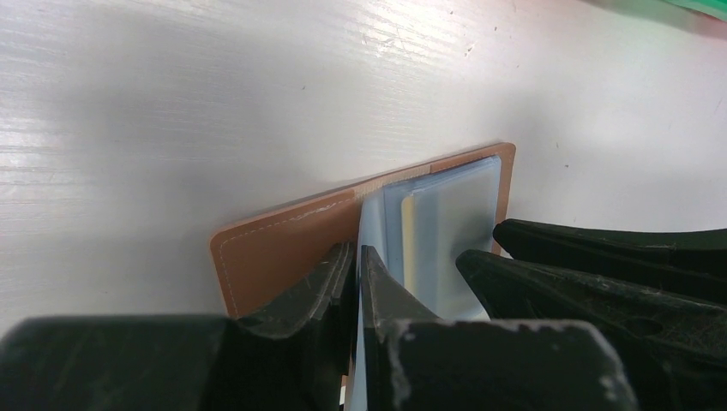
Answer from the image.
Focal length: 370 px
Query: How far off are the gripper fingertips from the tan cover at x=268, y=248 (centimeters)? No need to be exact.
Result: It measures 3 cm.
